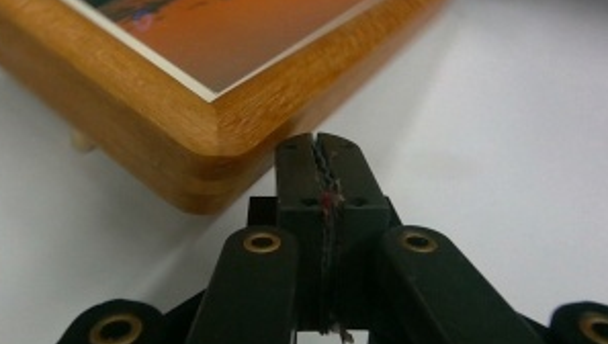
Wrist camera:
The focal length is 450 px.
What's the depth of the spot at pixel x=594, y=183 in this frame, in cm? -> 17.2 centimeters
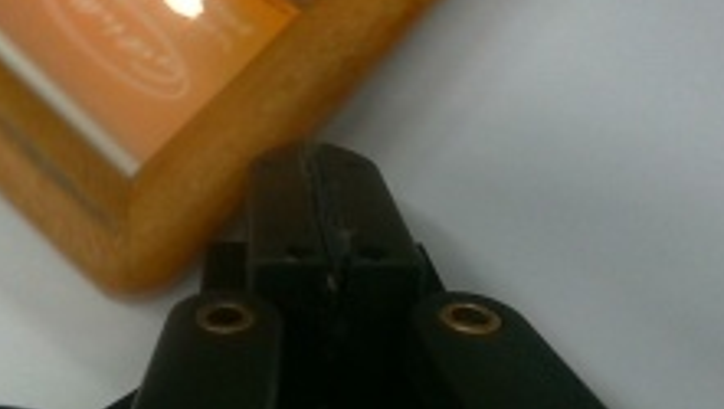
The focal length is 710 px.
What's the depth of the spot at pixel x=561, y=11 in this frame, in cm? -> 14.3 centimeters
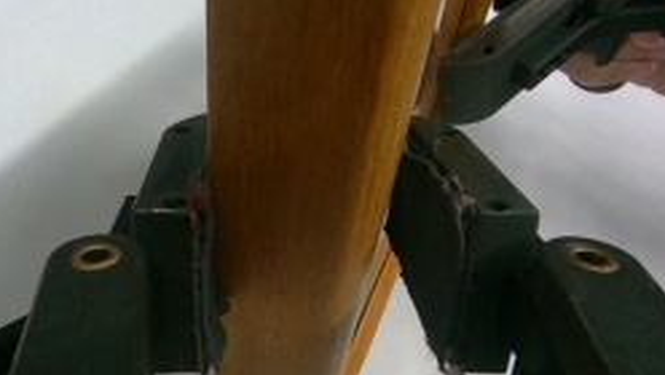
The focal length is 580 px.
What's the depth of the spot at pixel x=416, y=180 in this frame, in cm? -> 9.2 centimeters
